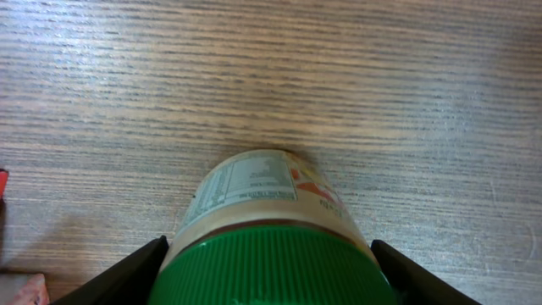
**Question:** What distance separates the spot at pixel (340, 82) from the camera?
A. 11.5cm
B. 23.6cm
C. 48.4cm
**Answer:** A

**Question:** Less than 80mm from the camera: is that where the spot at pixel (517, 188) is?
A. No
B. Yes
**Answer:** A

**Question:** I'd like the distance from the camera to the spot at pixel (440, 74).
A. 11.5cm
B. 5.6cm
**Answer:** A

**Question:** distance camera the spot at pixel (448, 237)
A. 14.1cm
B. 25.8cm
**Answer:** A

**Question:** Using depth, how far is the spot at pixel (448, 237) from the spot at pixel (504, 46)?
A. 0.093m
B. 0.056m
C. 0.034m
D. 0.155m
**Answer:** A

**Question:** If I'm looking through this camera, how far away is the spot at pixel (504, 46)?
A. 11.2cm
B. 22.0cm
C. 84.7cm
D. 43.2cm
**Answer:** A

